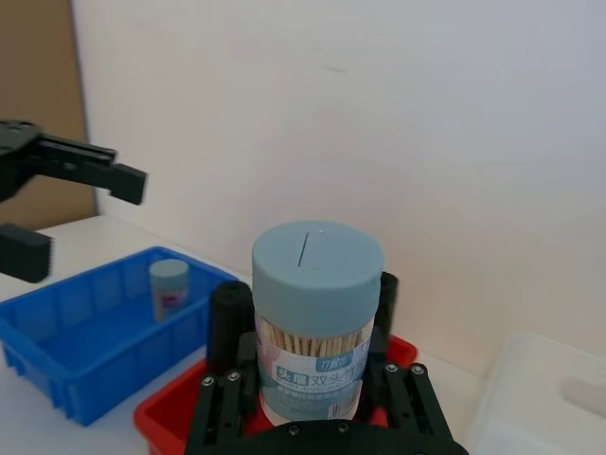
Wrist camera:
Question: What's the camera depth reading for the spot at pixel [304, 107]? [m] Answer in JSON.
Answer: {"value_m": 0.509}

Question: What's the camera depth reading for the spot at pixel [396, 411]? [m] Answer in JSON.
Answer: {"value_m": 0.122}

Question: What's the camera depth reading for the spot at pixel [114, 364]? [m] Answer in JSON.
Answer: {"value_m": 0.363}

Question: What's the camera depth reading for the spot at pixel [227, 172]? [m] Answer in JSON.
Answer: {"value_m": 0.620}

